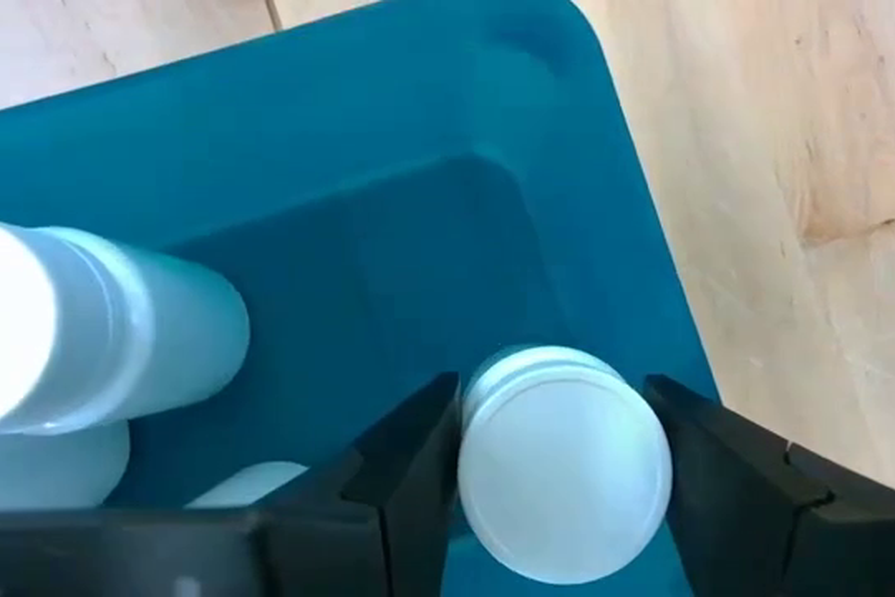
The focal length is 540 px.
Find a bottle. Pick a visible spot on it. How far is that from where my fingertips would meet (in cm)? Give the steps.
Where the fingertips would meet: at (554, 397), depth ≈ 11.0 cm
Bottle: at (111, 324), depth ≈ 9.4 cm
Ahead = object depth - fingertip depth = 9.4 - 11.0 = -1.6 cm
Right of the fingertips ≈ -8.0 cm
Down from the fingertips ≈ -1.5 cm
Distance = sqrt(ahead^2 + right^2 + down^2) = sqrt((-1.6)^2 + (-8.0)^2 + (-1.5)^2) = 8.3 cm
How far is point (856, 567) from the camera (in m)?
0.050
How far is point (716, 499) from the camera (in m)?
0.076
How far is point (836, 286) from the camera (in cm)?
17.4
